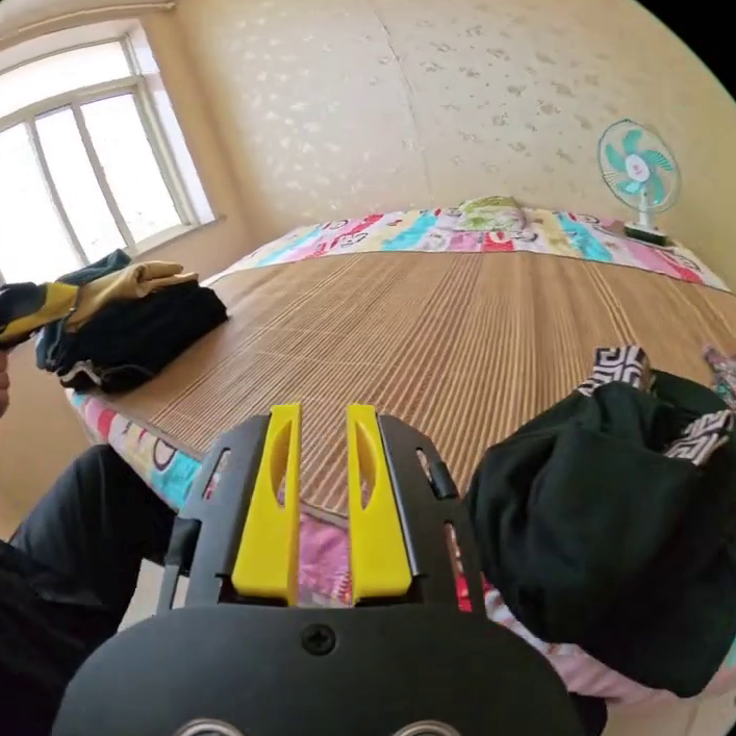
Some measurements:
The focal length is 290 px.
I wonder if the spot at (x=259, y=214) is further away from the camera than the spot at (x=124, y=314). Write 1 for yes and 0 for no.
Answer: 1
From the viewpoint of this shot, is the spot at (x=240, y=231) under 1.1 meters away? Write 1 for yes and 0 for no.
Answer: 0
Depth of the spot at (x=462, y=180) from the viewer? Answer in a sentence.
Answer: Along the camera's viewing axis, the spot at (x=462, y=180) is 1.55 meters out.
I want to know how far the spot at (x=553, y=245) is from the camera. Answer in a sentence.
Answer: Relative to the camera, the spot at (x=553, y=245) sits at a depth of 0.93 meters.
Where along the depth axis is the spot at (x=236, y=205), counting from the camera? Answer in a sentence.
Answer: The camera sees the spot at (x=236, y=205) at a depth of 2.23 meters.
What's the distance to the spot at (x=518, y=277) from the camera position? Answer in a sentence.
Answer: Along the camera's viewing axis, the spot at (x=518, y=277) is 0.73 meters out.
